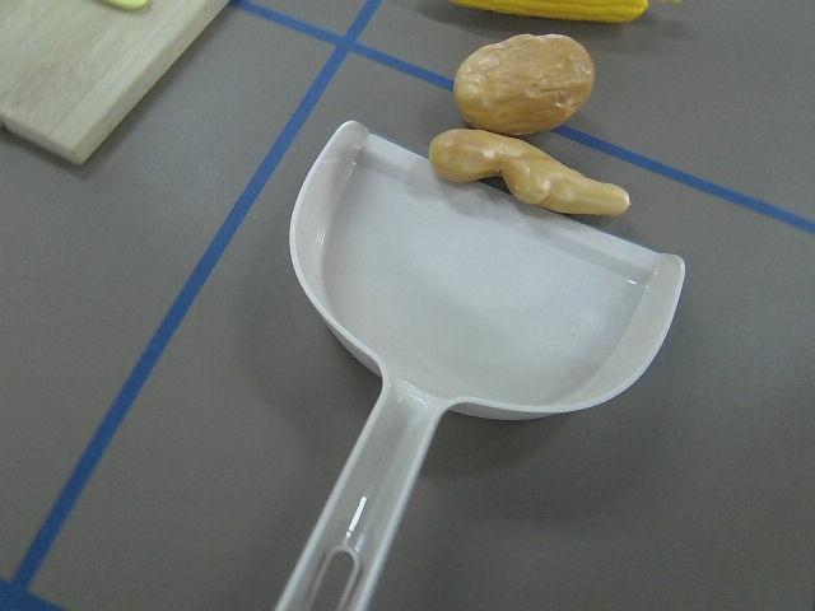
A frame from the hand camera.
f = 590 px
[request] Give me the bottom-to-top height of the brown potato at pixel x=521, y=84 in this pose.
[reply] It's 5 centimetres tall.
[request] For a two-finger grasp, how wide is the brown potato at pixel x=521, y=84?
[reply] It measures about 6 centimetres.
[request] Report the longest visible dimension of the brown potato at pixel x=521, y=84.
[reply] Around 9 centimetres, longest side.
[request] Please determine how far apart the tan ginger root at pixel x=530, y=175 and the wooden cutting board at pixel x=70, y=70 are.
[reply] Roughly 32 centimetres.
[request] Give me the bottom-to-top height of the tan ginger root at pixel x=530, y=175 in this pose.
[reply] It stands 3 centimetres high.
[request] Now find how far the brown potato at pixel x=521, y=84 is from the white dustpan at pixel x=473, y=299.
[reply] Around 14 centimetres, point to point.
